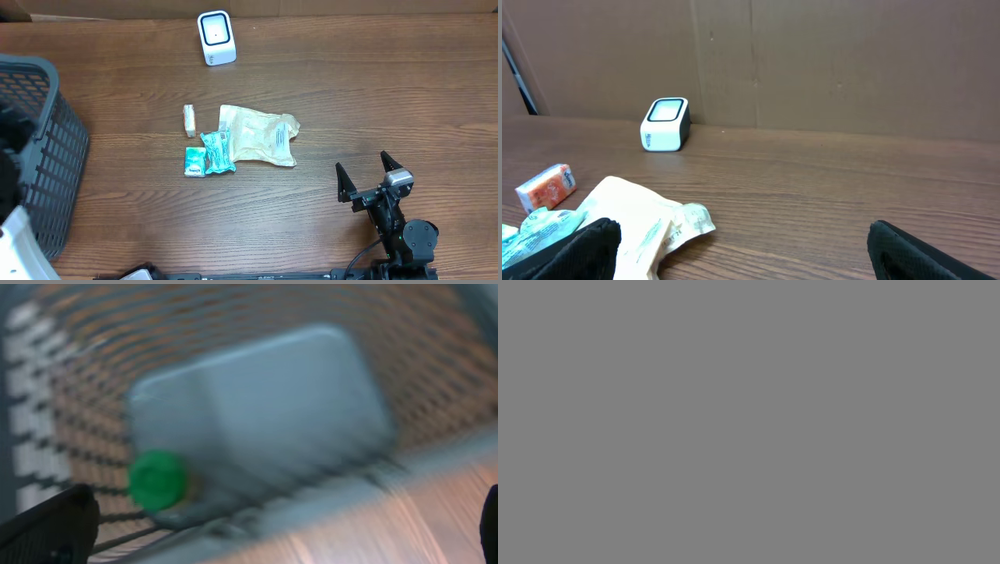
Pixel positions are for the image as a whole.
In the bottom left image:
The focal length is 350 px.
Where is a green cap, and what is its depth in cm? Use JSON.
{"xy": [159, 478], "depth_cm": 38.5}
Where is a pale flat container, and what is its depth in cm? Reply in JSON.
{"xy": [262, 408], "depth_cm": 50.6}
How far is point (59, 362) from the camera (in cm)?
36.2
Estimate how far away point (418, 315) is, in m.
0.382
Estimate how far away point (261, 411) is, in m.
0.504
